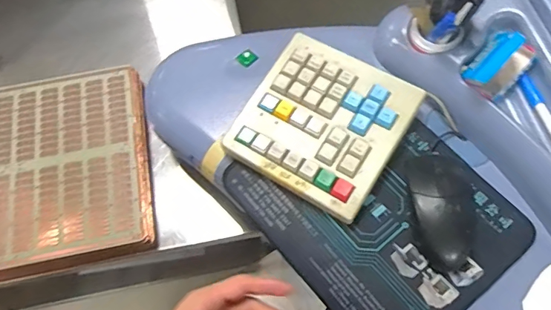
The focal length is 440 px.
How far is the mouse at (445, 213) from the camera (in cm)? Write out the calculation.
Endpoints: (429, 153), (446, 273)
Actual size ~ 11.7 cm
Size in the image = sqrt((446 - 429)**2 + (273 - 153)**2) = 121 px
Depth = focal length * actual size / size in the image = 440 * 11.7 / 121 = 42.5 cm
